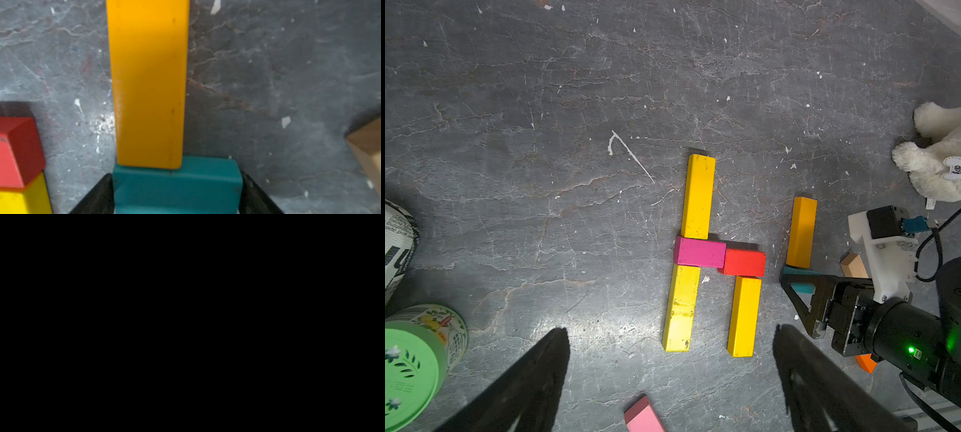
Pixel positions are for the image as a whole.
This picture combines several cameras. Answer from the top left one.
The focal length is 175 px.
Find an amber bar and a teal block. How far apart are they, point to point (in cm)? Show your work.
Amber bar: pixel (146, 47), depth ≈ 6.5 cm
Teal block: pixel (176, 190), depth ≈ 8.1 cm
Gap in the image plane ≈ 6.0 cm
Depth gap = 8.1 − 6.5 = 1.6 cm
Straight-line distance = √(gap in the image plane² + depth gap²) = √(6.0² + 1.6²) = 6.2 cm
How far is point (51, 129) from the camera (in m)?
0.093
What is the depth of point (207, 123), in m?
0.088
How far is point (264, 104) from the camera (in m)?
0.084
